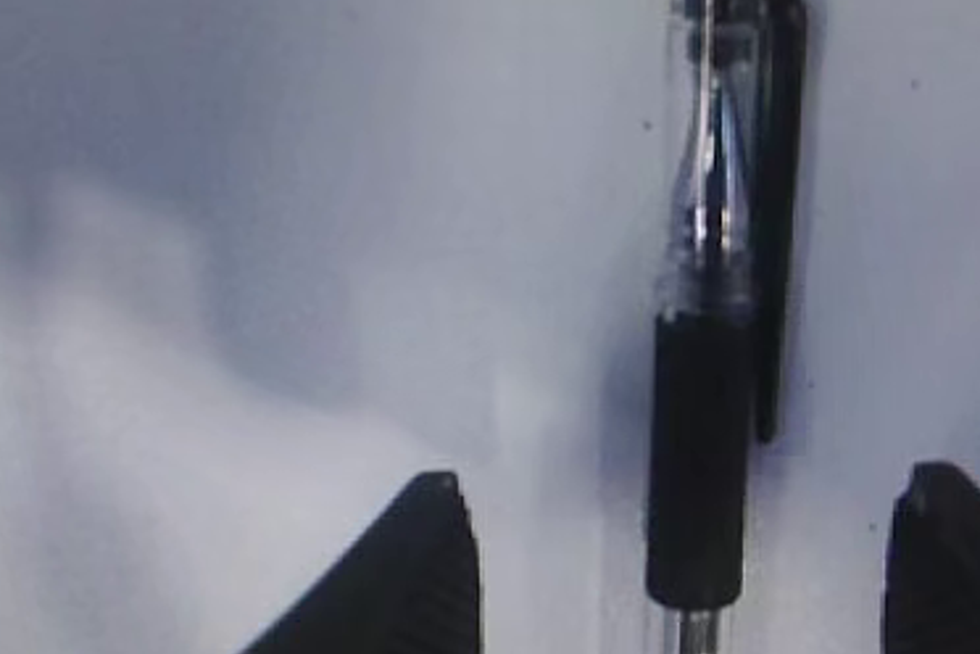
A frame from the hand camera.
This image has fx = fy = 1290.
From this vantage point, how far off is the pen? Roughly is fine.
Looks like 5 inches.
